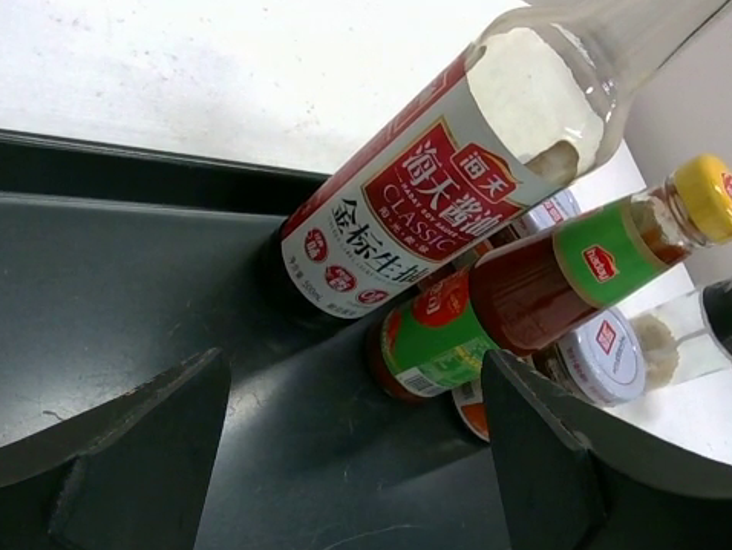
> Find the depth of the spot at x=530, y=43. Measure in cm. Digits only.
20.3
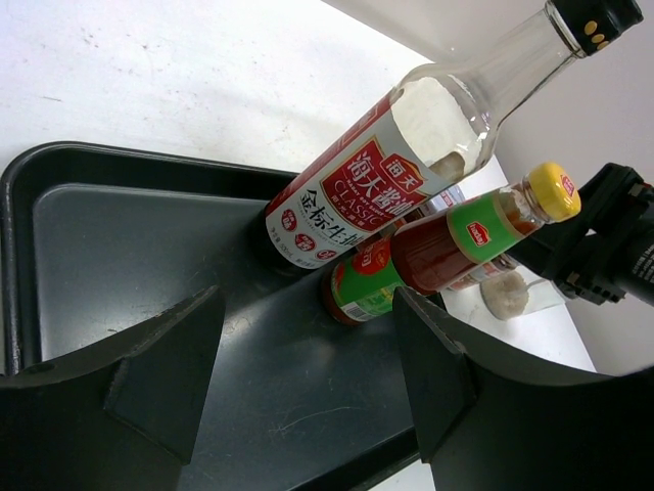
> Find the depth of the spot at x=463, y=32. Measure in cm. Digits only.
73.3
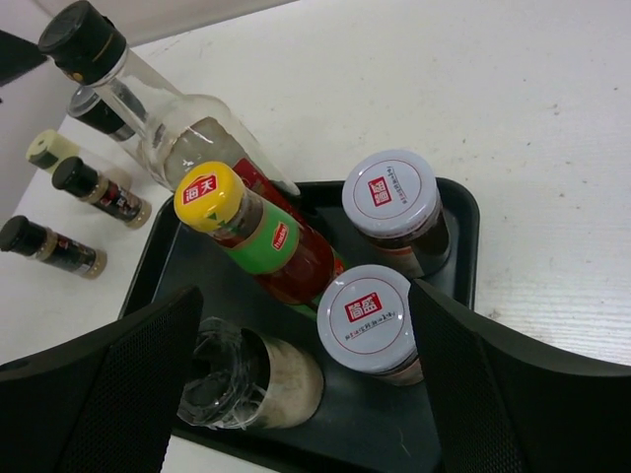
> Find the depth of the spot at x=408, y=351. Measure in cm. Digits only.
20.7
